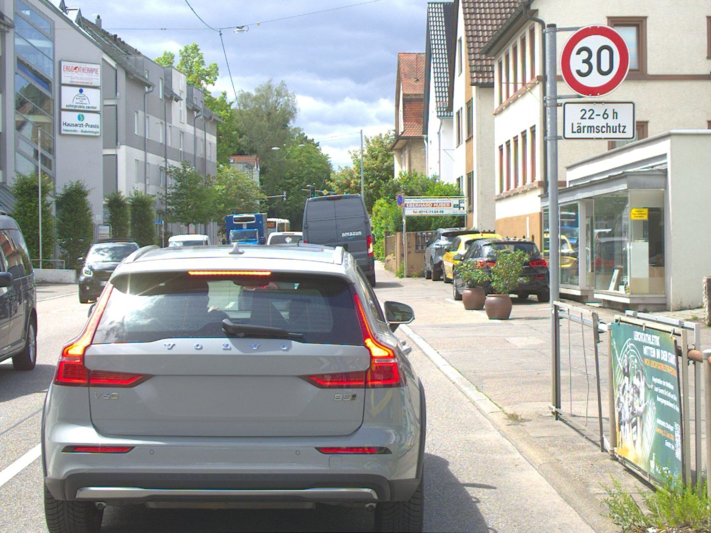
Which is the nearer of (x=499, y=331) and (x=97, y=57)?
(x=499, y=331)

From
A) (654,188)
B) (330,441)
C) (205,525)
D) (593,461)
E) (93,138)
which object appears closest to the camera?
(330,441)

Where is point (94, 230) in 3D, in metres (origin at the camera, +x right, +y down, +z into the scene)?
(-10.73, -1.48, 62.56)

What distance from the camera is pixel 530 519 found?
847 cm

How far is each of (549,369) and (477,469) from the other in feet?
23.5

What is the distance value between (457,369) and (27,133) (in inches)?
1937

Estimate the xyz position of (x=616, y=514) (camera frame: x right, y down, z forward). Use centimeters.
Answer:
(128, 121, 752)

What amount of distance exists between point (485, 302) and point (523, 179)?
17073mm

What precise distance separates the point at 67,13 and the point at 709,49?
3281 centimetres

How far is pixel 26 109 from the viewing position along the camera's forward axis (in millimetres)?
64239

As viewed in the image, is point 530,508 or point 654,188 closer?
point 530,508

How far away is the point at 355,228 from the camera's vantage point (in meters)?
43.9

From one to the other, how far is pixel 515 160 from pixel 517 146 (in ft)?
4.43

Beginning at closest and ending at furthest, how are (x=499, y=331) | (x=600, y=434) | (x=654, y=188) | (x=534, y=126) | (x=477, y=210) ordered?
(x=600, y=434) → (x=499, y=331) → (x=654, y=188) → (x=534, y=126) → (x=477, y=210)

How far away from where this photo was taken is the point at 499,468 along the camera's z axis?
10.3 meters

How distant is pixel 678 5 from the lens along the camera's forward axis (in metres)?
41.7

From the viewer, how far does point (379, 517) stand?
667 centimetres

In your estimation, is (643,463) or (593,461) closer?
(643,463)

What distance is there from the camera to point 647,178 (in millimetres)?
26673

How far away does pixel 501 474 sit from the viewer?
10.1 m

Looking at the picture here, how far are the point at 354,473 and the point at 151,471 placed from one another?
0.87 meters

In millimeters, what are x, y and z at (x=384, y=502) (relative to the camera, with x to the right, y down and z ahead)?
(126, 1012, 6581)

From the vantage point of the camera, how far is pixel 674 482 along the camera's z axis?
27.4ft
